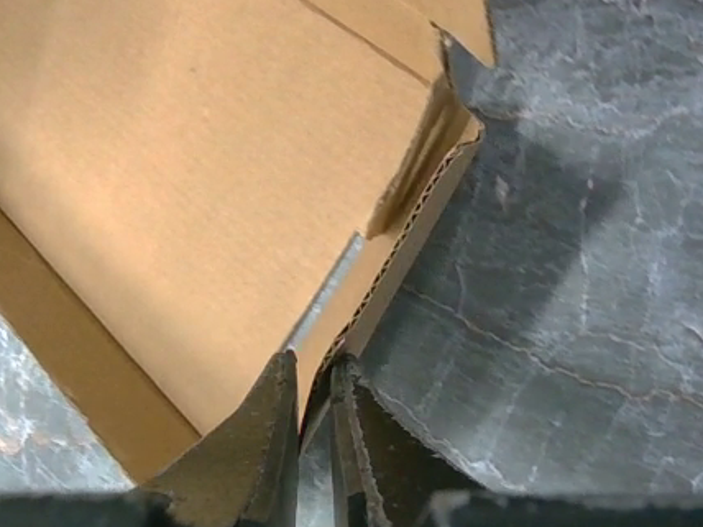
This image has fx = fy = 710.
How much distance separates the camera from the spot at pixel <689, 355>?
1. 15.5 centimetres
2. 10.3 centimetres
1
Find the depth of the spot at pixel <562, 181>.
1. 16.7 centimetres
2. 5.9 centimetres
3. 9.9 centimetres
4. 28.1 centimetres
1
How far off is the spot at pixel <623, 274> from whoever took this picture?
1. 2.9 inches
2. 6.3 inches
2
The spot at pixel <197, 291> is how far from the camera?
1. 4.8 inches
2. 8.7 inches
2
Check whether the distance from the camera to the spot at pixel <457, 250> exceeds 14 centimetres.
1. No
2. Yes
2
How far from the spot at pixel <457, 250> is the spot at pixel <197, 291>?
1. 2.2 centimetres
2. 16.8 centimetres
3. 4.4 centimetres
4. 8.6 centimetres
4
